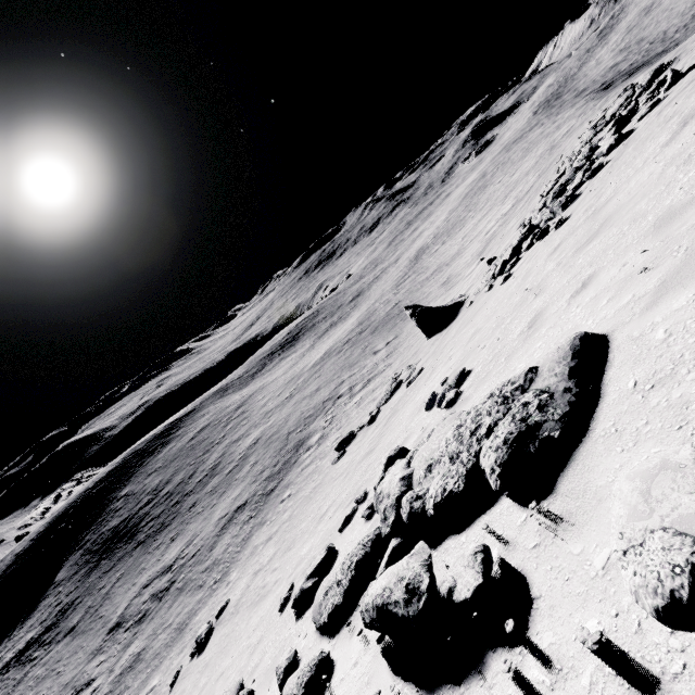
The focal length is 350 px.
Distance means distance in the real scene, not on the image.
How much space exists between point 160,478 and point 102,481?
64.4 feet

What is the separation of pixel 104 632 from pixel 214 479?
442 inches

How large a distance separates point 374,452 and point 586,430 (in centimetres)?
915

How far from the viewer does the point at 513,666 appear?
2.10 metres

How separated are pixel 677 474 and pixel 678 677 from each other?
80cm

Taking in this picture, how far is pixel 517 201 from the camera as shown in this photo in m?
29.9

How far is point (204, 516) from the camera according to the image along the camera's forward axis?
84.7 ft

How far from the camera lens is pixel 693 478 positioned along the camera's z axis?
1568mm

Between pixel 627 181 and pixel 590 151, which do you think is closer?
pixel 627 181

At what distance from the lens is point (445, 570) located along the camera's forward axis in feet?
11.4

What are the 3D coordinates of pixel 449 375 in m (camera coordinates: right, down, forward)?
(2.89, 0.79, 9.88)

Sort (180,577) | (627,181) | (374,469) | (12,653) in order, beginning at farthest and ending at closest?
(12,653), (180,577), (374,469), (627,181)

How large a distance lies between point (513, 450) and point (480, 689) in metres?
1.76

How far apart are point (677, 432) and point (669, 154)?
23.9 ft

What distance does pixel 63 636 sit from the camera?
26672 millimetres

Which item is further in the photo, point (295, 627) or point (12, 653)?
point (12, 653)

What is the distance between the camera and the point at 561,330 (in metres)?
4.96

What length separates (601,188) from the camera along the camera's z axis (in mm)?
9531

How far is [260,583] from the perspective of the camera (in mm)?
12055

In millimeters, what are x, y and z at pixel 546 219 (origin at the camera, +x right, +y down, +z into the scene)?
(7302, -4676, 12734)

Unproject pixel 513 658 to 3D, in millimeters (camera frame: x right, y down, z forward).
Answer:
(1015, 1908, 2131)

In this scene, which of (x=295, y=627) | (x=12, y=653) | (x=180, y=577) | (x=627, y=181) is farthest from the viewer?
(x=12, y=653)

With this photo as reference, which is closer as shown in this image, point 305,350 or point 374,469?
point 374,469
